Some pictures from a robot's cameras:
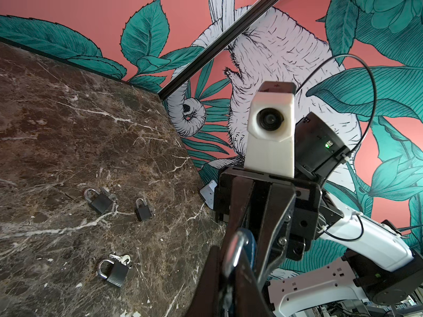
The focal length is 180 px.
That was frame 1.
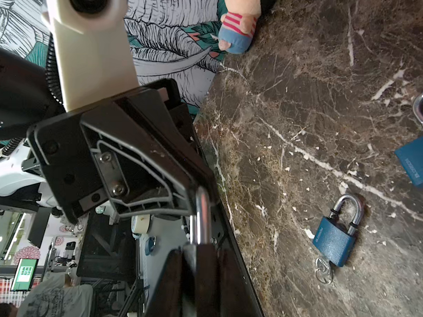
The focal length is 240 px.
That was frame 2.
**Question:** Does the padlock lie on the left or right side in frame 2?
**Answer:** right

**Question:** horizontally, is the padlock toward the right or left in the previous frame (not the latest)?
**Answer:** left

